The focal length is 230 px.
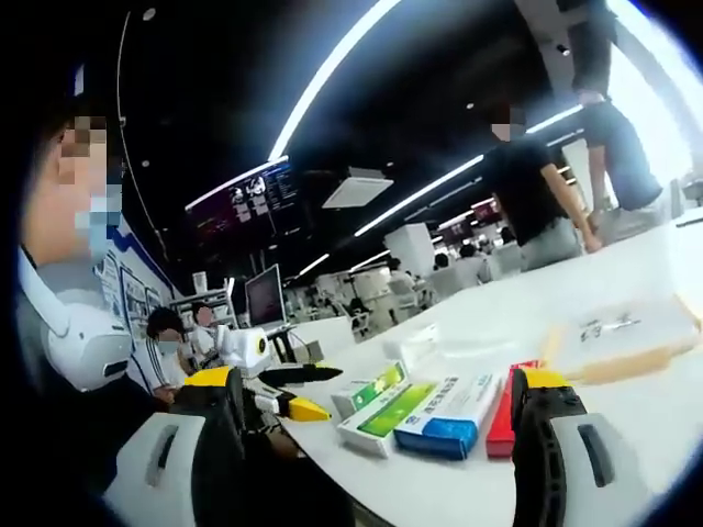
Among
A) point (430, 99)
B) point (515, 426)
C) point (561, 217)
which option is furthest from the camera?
point (430, 99)

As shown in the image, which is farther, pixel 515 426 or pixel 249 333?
pixel 249 333

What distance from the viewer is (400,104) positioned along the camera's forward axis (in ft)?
7.52

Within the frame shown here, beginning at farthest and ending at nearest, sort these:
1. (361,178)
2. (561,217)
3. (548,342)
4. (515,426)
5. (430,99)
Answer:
(361,178), (430,99), (561,217), (548,342), (515,426)

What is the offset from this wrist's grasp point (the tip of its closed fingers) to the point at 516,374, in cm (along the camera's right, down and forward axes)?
(6.0, -0.2, -3.9)

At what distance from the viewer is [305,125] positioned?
222.8 centimetres

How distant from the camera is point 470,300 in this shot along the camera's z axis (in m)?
0.93

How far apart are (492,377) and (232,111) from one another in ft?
8.59

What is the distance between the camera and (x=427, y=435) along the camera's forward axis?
0.576 ft

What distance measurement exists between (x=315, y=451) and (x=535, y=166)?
133.2 cm

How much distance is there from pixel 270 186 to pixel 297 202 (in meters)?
0.14

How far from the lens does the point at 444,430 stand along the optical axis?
6.81 inches

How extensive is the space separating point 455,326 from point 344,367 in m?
0.33

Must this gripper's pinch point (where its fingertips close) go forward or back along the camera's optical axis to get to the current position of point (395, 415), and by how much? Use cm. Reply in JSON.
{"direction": "forward", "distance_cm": 10.4}

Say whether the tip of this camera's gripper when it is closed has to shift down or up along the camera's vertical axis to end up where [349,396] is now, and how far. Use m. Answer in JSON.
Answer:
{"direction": "down", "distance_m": 0.118}

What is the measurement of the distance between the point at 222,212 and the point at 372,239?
4.21 metres

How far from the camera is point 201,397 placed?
0.06 meters

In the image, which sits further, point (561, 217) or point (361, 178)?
point (361, 178)

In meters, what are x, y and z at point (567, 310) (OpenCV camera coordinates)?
(0.424, 0.092, 0.362)

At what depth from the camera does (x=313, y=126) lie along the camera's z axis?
2286mm

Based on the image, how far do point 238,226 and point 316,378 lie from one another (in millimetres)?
834

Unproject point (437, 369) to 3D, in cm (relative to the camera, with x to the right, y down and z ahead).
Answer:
(12.1, 18.6, 38.1)

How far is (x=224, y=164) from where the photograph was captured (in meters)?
2.19

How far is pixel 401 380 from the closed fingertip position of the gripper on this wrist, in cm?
27.3

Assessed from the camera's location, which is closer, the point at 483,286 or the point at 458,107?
the point at 483,286

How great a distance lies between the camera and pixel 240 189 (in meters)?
0.87

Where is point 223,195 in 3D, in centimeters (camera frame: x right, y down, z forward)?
(-66.9, -32.5, 86.7)
